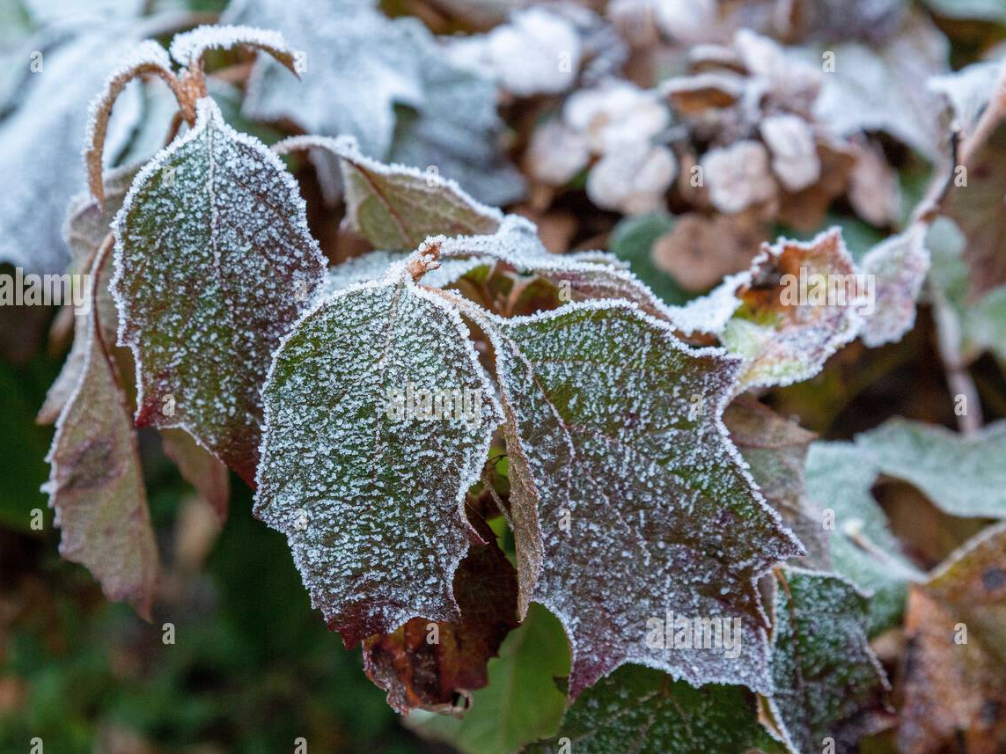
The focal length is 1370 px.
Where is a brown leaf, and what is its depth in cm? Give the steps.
Pixel: (452, 644)
Edge pixels: (391, 706), (512, 566)
Span in pixels = sqrt((512 - 391)^2 + (706 - 566)^2) = 185 px
True span ≈ 4.8 cm
Depth = focal length * true span / span in pixels = 1370 * 4.8 / 185 = 35.5 cm
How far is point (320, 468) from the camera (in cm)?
32.7
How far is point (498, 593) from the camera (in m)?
0.357
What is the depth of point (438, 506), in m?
0.321
